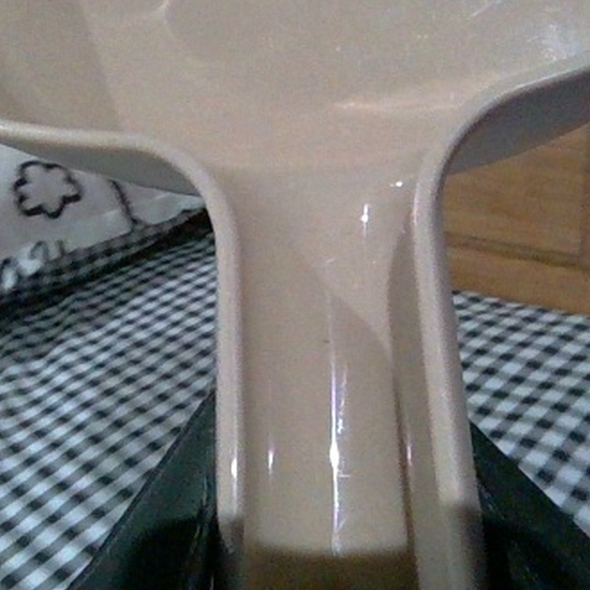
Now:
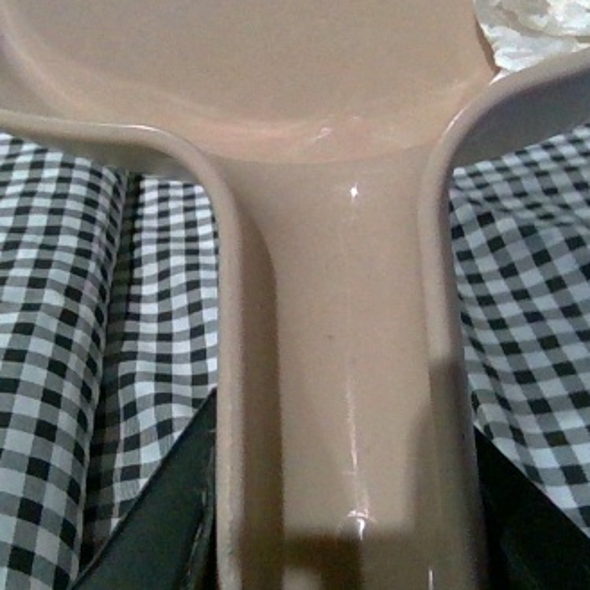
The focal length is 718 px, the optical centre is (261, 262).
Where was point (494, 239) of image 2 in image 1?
hidden
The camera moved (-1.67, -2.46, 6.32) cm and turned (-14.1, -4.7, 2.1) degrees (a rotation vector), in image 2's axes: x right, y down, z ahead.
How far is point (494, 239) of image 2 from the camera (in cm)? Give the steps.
Same point in image 1: hidden, so can't triangulate
Depth ≈ 46.1 cm
